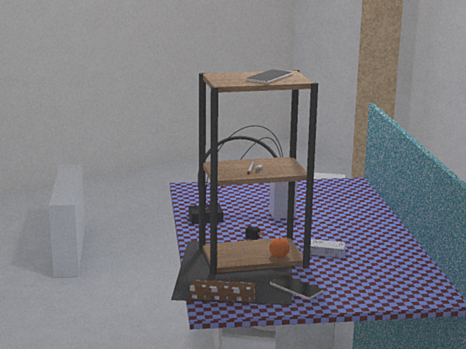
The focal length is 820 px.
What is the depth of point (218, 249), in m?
2.614
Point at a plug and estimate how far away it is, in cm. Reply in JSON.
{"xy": [253, 233], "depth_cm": 273.1}
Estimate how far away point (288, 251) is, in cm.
255.6
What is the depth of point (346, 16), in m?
5.909
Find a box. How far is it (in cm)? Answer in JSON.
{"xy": [328, 248], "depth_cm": 261.2}
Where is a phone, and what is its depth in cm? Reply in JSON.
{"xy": [269, 76], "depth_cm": 240.4}
